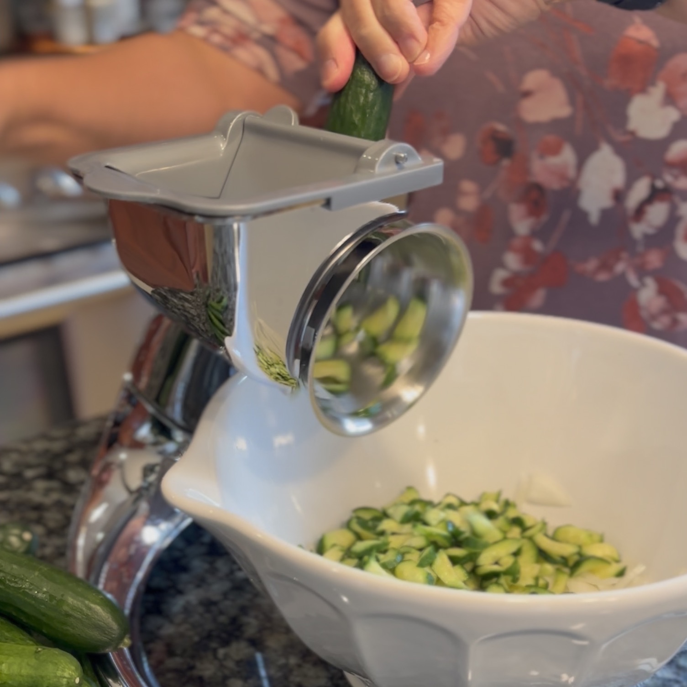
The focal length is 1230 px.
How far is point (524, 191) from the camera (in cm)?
93.5
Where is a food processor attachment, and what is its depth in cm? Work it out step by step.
Position in the image: (292, 257)
Opposite edges: (84, 155), (452, 348)
Apparent span = sqrt((452 - 84)**2 + (348 - 155)**2) = 416 px
Physical span ~ 21.2 cm
Distance from the camera = focal length * physical span / apparent span = 1230 * 21.2 / 416 = 62.7 cm
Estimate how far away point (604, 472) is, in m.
0.78
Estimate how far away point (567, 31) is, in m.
0.87
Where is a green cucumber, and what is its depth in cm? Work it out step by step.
Position in the image: (362, 104)
Opposite edges: (355, 136), (370, 65)
Apparent span = sqrt((370 - 355)**2 + (136 - 65)**2) = 73 px
Physical span ~ 4.0 cm
Distance from the camera = focal length * physical span / apparent span = 1230 * 4.0 / 73 = 67.4 cm
